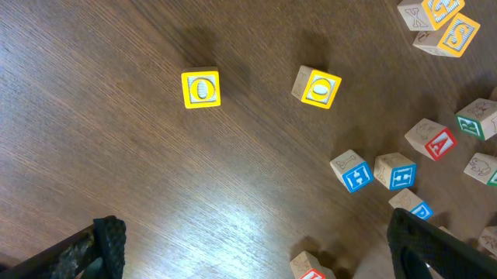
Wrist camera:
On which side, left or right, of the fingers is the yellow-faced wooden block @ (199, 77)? Left
